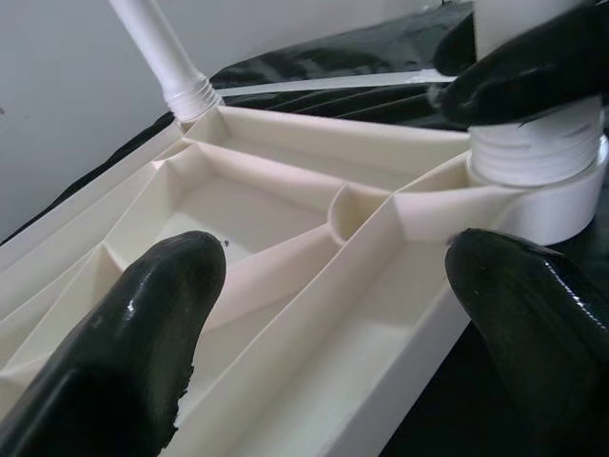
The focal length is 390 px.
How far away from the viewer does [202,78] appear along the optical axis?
1.218 ft

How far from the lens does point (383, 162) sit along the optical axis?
0.813 feet

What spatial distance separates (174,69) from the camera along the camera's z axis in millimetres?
353

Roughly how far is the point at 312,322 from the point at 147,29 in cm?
30.8

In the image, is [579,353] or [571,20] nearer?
[579,353]

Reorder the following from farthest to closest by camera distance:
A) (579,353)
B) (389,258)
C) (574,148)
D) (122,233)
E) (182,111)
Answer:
(182,111)
(122,233)
(389,258)
(574,148)
(579,353)

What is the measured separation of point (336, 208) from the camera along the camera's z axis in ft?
0.661

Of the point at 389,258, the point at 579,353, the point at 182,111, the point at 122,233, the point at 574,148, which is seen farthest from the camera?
the point at 182,111

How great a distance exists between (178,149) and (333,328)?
242mm

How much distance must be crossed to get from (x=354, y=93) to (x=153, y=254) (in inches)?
12.59

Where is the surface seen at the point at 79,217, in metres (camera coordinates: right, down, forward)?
(-0.180, -0.007, 0.304)

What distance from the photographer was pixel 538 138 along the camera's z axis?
14.7cm

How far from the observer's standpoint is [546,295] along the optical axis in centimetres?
6.5

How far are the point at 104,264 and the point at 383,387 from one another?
19.9 centimetres

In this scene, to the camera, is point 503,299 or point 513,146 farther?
point 513,146

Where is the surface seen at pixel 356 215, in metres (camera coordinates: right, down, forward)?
(0.026, -0.005, 0.202)

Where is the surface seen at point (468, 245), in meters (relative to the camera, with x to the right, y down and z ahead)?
(0.038, 0.005, 0.090)

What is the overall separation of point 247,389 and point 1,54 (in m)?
0.454

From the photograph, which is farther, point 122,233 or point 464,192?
point 122,233

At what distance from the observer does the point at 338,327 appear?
0.553ft

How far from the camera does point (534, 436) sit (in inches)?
2.90

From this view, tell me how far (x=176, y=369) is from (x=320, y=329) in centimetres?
9.7

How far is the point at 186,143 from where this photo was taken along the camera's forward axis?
0.342 meters
